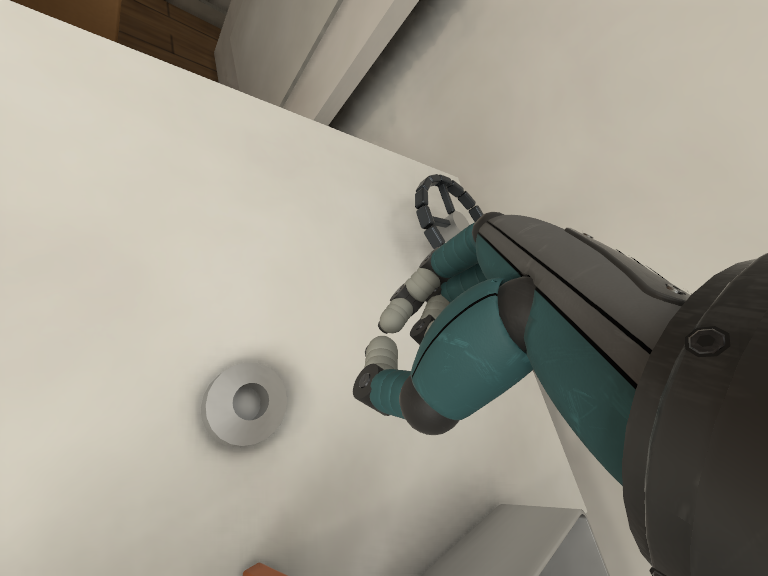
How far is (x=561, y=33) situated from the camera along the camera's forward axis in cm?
63.4

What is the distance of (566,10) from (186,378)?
85.9cm

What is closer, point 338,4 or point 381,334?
point 381,334

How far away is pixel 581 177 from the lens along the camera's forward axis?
1.996ft

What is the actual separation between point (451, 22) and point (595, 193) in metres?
0.578

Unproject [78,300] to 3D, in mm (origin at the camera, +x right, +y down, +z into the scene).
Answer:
(-189, 8, 204)

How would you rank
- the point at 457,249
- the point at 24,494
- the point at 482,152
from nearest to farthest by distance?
the point at 457,249 < the point at 24,494 < the point at 482,152

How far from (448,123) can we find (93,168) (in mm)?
766

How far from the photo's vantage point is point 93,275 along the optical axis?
21.4 cm

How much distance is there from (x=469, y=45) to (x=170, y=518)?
976 millimetres

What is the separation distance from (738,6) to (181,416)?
82.9 centimetres

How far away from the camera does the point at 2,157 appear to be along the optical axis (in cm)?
20.7

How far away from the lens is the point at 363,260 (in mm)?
381

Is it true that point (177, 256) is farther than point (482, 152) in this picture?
No

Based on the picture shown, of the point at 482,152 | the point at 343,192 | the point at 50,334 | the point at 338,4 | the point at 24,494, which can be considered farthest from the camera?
the point at 338,4

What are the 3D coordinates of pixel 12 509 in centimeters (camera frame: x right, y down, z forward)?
(-17.8, 10.6, 15.9)

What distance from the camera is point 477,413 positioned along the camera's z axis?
1.330ft

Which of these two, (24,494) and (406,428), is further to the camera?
(406,428)

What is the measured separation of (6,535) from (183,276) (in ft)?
0.519

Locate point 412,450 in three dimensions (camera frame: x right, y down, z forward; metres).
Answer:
(0.028, 0.158, 0.322)

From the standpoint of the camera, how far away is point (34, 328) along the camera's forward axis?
18.7 cm

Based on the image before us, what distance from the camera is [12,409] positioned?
171 millimetres

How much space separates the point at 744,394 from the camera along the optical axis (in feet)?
0.102
